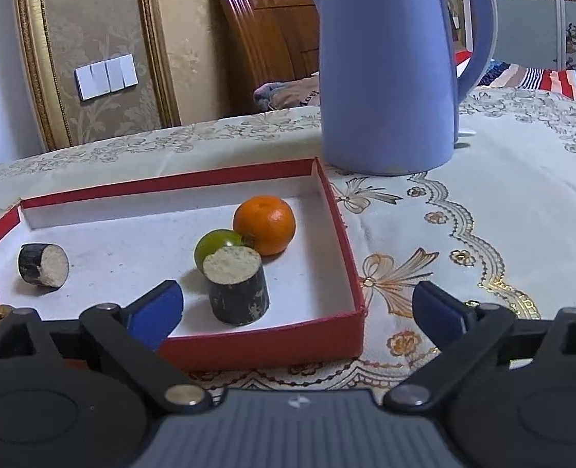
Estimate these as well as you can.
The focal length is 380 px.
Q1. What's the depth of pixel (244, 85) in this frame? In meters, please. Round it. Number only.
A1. 1.19

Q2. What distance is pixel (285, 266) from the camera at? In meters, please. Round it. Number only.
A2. 0.26

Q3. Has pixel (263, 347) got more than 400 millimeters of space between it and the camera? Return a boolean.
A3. false

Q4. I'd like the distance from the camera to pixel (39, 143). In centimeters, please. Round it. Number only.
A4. 91

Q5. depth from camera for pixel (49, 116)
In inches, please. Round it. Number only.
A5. 32

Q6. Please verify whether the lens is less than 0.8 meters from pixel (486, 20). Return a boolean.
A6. true

